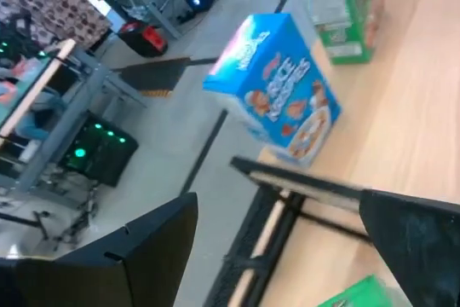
Quick check: the blue cereal box at (267, 83) wider than 39 mm?

Yes.

Ranking the green cereal box at (345, 18) and the blue cereal box at (267, 83) by distance from the camera, which comes out farther?

green cereal box

